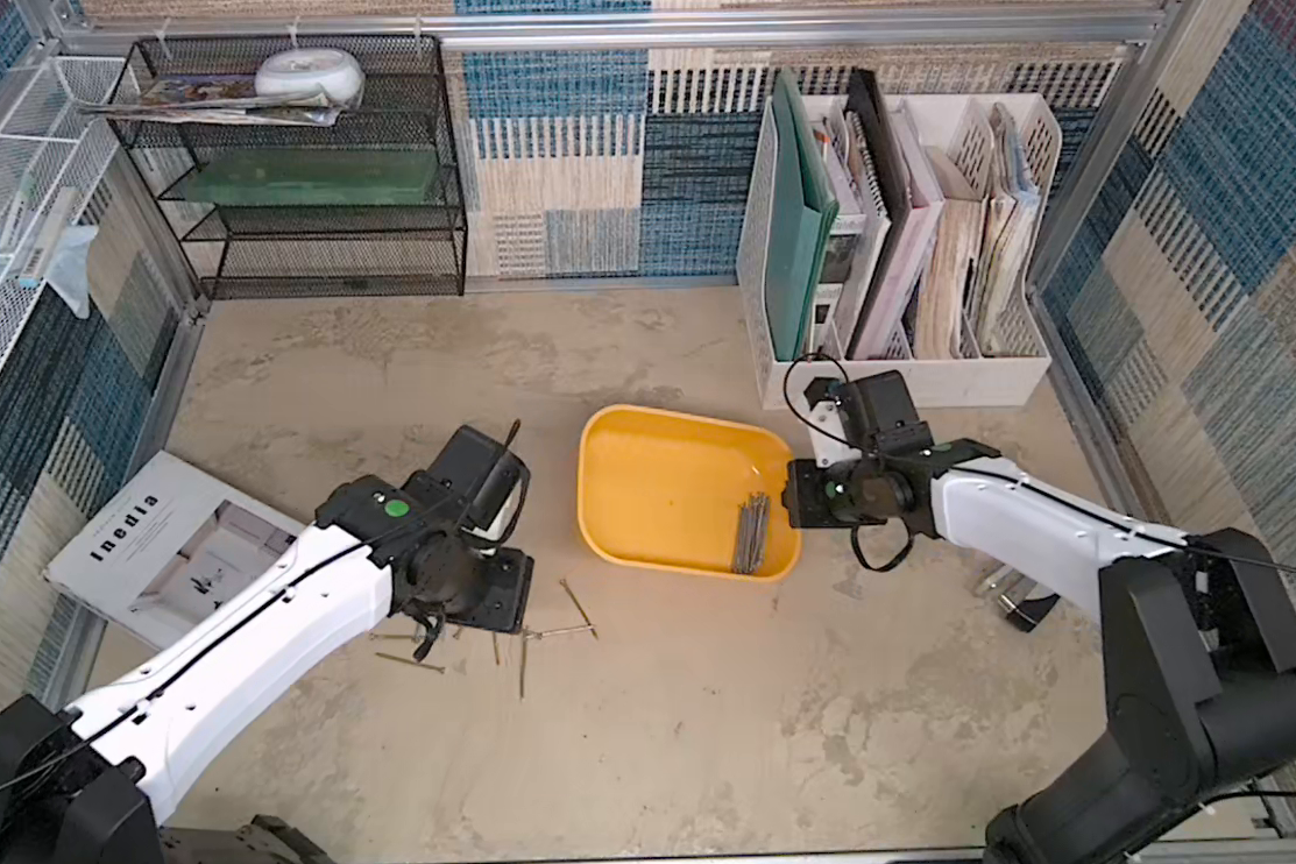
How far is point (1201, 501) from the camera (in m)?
0.955
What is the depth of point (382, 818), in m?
0.810
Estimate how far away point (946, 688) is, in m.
0.880
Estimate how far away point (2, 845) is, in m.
0.430
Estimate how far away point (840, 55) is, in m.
1.017
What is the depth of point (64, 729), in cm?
42.8
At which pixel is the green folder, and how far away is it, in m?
(804, 203), 0.868 m
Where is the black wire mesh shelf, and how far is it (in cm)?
(278, 165), 107.2 cm
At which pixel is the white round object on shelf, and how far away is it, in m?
(335, 77), 0.897 m
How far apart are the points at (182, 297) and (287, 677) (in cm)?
86.7
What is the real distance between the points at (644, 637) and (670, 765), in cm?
12.5
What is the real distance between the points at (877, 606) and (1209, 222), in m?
0.532
